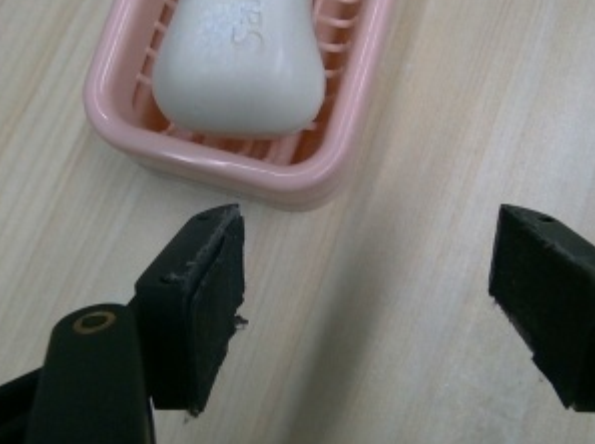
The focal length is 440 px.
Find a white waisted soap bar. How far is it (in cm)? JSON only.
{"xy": [237, 69], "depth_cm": 11.7}
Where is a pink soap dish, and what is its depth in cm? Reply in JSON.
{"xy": [285, 171], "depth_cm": 12.9}
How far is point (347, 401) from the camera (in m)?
0.151
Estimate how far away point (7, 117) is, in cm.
16.4
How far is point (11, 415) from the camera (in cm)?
6.1
